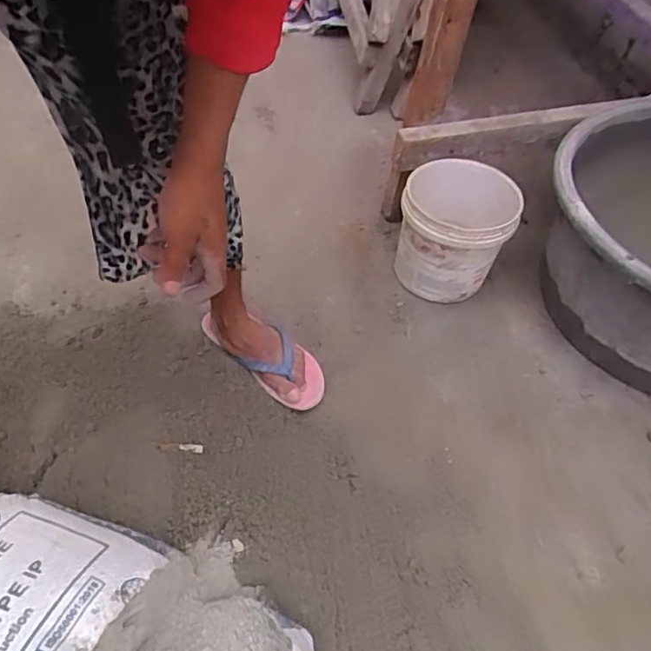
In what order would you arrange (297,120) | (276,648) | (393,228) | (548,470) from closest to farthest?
(276,648), (548,470), (393,228), (297,120)

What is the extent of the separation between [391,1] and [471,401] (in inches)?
39.55

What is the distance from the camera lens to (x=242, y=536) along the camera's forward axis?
2.042ft

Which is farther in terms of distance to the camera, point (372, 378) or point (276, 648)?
point (372, 378)

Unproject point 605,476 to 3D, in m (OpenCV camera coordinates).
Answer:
(0.423, 0.233, 0.902)

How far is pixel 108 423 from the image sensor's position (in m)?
0.733

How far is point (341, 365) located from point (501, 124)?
0.586m

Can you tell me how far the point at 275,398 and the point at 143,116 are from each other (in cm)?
48.3

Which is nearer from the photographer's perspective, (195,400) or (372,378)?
(195,400)

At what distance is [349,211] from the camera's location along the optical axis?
4.297ft

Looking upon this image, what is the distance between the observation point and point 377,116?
1.571 m

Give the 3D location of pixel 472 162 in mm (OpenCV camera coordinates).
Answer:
(281, -313, 1159)

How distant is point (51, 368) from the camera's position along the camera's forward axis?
2.629 feet

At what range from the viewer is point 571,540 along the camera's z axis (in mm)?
839

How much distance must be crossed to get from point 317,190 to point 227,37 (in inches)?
38.55

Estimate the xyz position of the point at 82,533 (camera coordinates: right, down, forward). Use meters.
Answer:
(-0.217, 0.185, 0.482)

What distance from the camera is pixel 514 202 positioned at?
109.5 centimetres

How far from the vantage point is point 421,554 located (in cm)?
77.3

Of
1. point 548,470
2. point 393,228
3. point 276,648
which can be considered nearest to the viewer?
point 276,648

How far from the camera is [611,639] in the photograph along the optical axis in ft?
2.493

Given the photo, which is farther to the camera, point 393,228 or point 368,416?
point 393,228

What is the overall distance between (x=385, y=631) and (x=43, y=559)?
1.292 feet

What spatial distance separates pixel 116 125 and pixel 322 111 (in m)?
1.102
